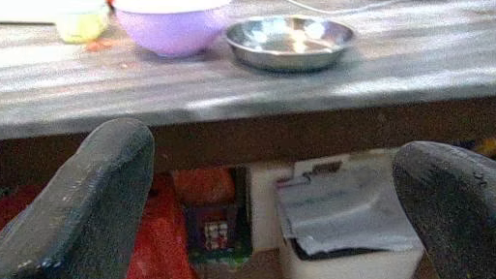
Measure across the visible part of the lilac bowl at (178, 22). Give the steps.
Real span: about 12.3 cm
Edge pixels: (120, 22), (226, 22)
Span in pixels = 226 - 120 = 106 px
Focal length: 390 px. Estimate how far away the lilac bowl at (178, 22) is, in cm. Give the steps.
Depth = focal length * real span / span in pixels = 390 * 12.3 / 106 = 45.3 cm
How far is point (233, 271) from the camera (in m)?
1.082
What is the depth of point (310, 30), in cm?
50.4
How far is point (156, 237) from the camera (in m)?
0.610
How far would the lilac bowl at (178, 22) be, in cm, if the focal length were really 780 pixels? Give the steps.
Depth = focal length * real span / span in pixels = 780 * 12.3 / 106 = 90.5 cm
